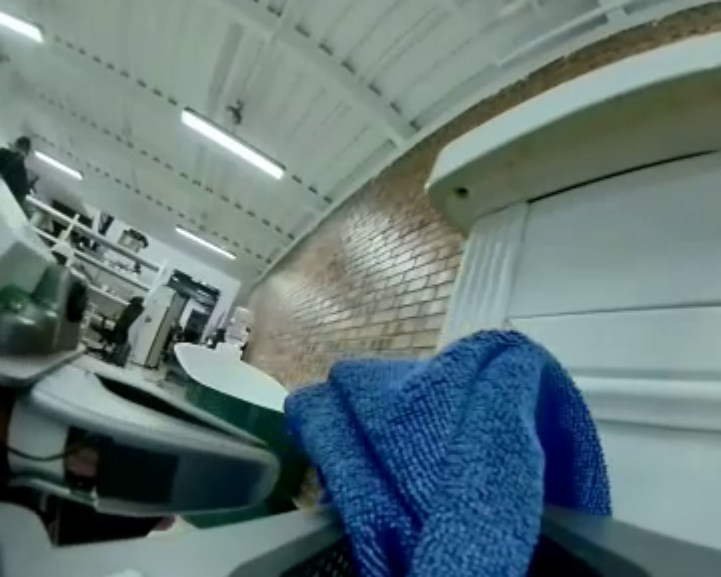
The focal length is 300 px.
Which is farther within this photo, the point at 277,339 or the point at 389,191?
the point at 277,339

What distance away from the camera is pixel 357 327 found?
1450 millimetres

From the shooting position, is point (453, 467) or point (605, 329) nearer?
point (453, 467)

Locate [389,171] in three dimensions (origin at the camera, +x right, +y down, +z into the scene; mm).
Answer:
(204, -944, 2442)

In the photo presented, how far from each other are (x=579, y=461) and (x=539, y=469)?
0.092 ft

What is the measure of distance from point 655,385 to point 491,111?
186.5 centimetres

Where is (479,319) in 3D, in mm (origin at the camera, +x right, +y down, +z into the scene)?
(69, 17, 167)

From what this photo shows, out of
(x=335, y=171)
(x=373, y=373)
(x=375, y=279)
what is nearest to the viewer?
(x=373, y=373)

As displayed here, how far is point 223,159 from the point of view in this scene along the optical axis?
3.836m

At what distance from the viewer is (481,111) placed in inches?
63.68

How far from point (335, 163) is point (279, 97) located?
33.57 inches

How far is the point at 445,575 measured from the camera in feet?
0.138

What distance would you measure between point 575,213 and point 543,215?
0.076 ft

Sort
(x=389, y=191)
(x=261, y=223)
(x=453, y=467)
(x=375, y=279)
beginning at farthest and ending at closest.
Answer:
(x=261, y=223)
(x=389, y=191)
(x=375, y=279)
(x=453, y=467)

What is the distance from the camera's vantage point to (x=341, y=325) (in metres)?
1.617

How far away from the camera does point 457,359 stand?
0.279ft

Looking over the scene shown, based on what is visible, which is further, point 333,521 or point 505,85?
point 505,85

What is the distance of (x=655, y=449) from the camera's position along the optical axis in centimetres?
6.3

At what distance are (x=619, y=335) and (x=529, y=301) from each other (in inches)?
2.12

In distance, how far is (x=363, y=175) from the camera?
317.9 cm

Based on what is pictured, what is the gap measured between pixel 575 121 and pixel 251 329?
455.9 cm

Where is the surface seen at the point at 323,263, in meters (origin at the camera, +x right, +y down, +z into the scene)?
(-0.304, -0.206, 2.586)

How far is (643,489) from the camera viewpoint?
59 millimetres
